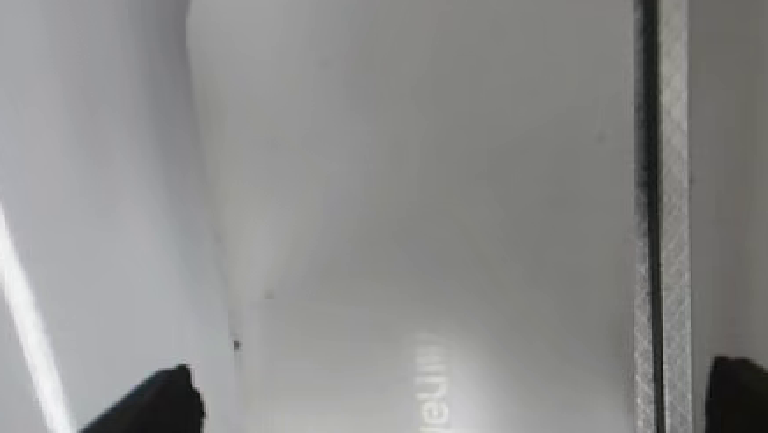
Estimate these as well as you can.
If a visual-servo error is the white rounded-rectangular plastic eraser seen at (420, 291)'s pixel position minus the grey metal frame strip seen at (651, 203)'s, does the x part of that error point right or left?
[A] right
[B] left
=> B
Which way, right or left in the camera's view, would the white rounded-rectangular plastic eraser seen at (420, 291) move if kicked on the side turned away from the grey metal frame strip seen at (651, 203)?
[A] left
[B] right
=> B
